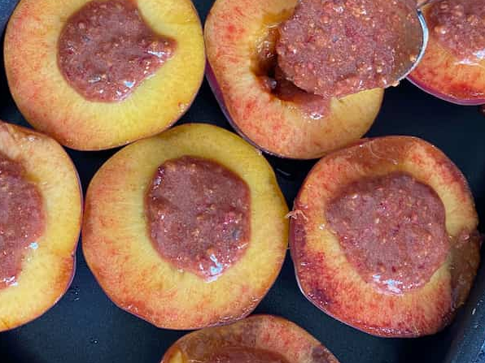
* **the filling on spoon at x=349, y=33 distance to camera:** 36.6 cm.
